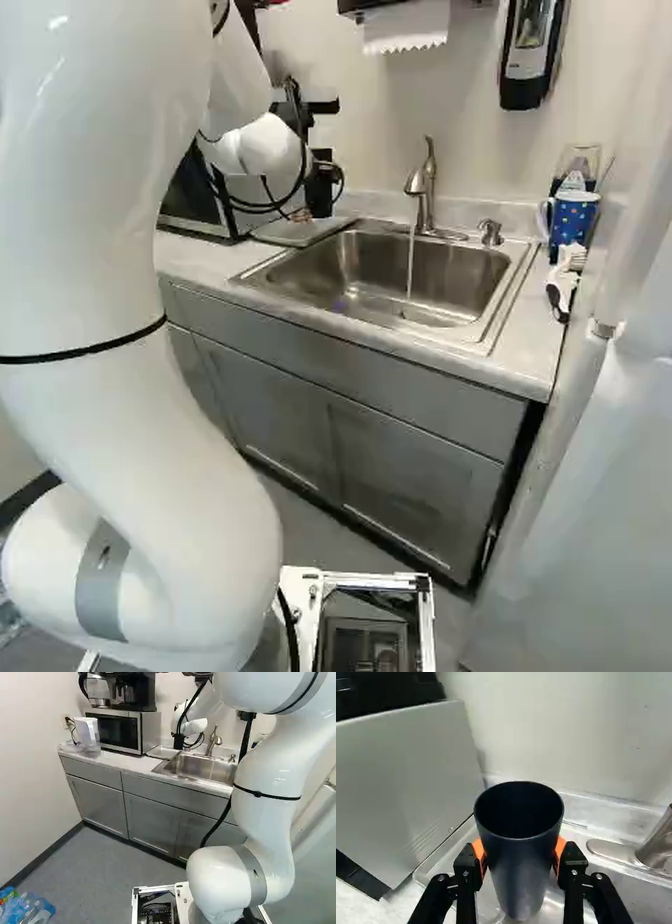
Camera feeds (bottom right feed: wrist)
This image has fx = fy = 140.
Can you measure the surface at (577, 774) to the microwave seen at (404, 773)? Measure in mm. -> approx 398 mm
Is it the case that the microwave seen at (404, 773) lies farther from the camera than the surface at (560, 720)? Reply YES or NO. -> NO
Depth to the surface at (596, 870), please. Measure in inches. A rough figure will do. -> It's 13 in away.
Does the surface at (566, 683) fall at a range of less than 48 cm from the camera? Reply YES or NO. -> YES
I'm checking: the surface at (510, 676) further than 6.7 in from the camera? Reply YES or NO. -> YES
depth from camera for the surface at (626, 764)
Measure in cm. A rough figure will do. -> I'd estimate 32 cm.
